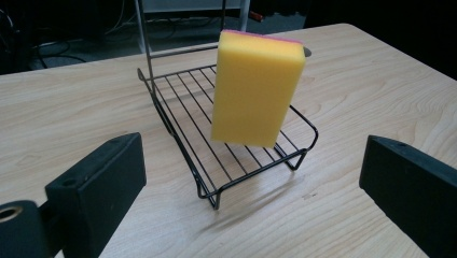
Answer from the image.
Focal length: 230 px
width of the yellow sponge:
6.6 centimetres
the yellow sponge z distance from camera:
18.4 centimetres
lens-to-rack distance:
27.9 centimetres
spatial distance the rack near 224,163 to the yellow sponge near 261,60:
13.8 centimetres
